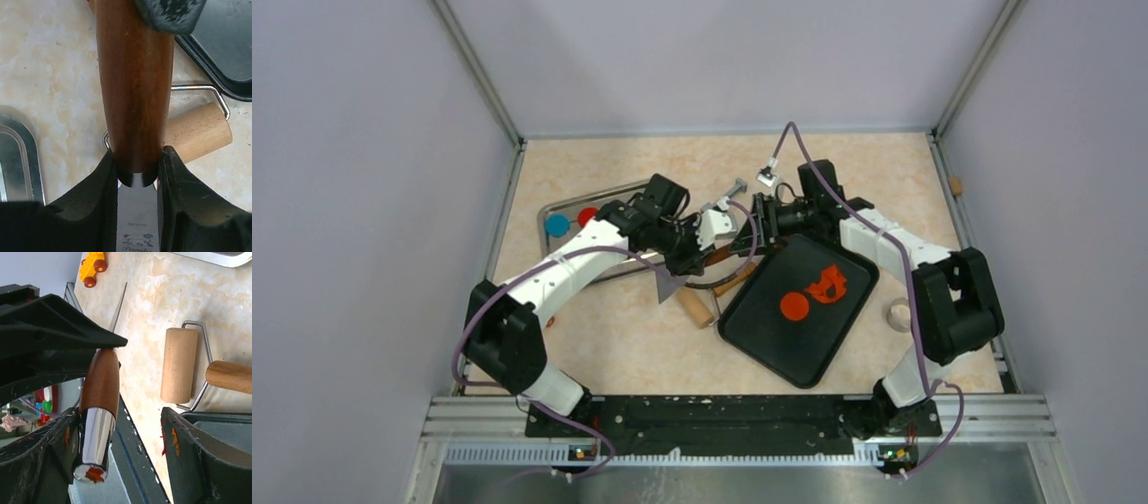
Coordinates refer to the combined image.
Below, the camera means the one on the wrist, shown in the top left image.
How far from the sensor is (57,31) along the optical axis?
0.261 metres

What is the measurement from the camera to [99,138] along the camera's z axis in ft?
0.922

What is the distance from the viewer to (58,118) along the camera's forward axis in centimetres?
27.8

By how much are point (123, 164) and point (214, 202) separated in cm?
4.7

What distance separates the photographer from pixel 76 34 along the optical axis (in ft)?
0.858

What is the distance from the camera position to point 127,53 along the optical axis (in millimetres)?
85

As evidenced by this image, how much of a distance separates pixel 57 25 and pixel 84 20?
0.94 inches

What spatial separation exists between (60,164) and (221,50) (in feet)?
0.609

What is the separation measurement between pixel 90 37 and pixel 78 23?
0.62 inches

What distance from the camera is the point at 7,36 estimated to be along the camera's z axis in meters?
0.264

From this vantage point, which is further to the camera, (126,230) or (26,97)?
(26,97)

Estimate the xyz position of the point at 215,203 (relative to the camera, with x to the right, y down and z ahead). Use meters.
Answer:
(0.024, 0.021, 0.078)

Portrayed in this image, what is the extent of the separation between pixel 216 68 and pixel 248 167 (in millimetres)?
103

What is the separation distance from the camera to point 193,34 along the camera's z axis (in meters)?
0.256

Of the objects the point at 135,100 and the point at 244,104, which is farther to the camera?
the point at 244,104

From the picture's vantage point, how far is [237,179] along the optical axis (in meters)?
0.286

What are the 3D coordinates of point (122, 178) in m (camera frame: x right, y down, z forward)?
(-0.001, 0.022, 0.125)

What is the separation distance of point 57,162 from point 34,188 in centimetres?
3.4

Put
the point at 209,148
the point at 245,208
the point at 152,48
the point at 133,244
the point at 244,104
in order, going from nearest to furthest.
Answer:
the point at 152,48, the point at 133,244, the point at 209,148, the point at 244,104, the point at 245,208

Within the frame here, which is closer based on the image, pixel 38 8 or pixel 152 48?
pixel 152 48

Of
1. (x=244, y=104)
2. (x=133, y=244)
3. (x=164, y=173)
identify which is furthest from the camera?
(x=244, y=104)

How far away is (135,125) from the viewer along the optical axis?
10.2cm

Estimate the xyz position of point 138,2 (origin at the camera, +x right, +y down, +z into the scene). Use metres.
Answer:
(0.003, -0.030, 0.070)
